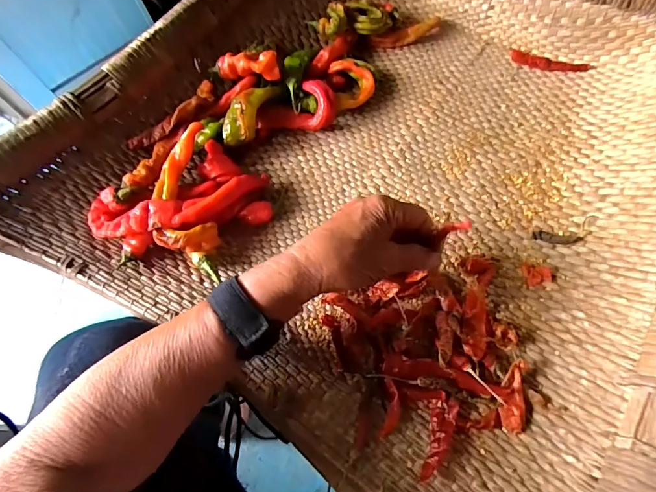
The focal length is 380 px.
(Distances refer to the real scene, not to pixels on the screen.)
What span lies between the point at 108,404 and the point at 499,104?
1.682 ft

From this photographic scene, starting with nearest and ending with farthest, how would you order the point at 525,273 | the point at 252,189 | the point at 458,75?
the point at 525,273
the point at 252,189
the point at 458,75

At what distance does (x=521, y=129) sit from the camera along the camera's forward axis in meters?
0.463

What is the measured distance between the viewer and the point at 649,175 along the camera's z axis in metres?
0.372

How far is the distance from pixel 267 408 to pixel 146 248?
0.653 feet

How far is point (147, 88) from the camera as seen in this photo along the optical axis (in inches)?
17.38

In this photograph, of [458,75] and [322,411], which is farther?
[458,75]

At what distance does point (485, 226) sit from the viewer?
15.97 inches

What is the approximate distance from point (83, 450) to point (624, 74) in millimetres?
658

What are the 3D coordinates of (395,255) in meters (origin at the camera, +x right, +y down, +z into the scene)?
(0.050, 0.007, 0.285)

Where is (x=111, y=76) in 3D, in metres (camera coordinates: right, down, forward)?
(-0.227, -0.178, 0.408)

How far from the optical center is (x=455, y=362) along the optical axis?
0.329 m

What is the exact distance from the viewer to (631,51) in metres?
0.466

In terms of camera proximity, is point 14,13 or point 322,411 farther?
point 14,13

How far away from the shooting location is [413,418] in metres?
0.327

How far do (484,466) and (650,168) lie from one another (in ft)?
1.082

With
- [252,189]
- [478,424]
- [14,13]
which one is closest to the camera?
[478,424]

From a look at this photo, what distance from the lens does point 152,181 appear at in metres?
0.411

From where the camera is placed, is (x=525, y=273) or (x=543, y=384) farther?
(x=525, y=273)

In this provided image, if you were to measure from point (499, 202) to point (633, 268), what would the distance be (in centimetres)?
13.5

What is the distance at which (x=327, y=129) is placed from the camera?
477mm

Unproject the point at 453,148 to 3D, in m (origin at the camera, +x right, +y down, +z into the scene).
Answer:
(0.149, -0.116, 0.450)

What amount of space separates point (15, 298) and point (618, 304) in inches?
36.12
